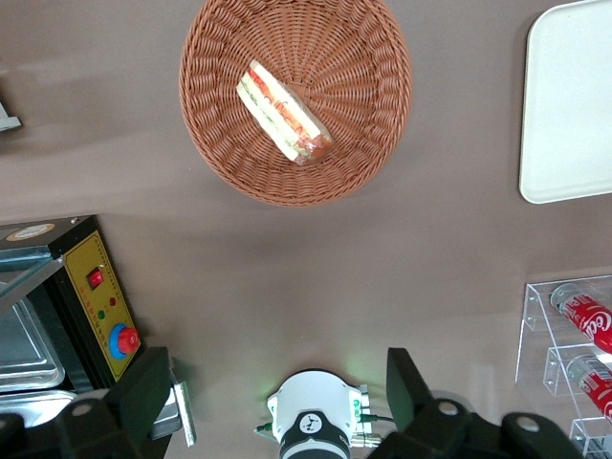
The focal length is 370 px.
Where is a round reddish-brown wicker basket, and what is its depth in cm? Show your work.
Location: (366, 143)
Endpoints: (181, 103), (410, 103)
Span in pixels = 410 − 181 = 229 px
Actual span ≈ 29.1 cm
Depth = focal length × actual span / span in pixels = 370 × 29.1 / 229 = 47.0 cm
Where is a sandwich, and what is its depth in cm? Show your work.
Location: (284, 114)
Endpoints: (264, 129), (298, 98)
Span in pixels = √((298 − 264)² + (129 − 98)²) = 46 px
Actual span ≈ 5.4 cm
Depth = focal length × actual span / span in pixels = 370 × 5.4 / 46 = 43.4 cm
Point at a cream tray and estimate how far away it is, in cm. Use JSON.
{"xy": [570, 106], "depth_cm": 51.8}
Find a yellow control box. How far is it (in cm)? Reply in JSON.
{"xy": [97, 297], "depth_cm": 56.7}
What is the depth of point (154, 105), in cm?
52.4
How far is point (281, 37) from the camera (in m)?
0.474
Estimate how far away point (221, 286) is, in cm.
64.5
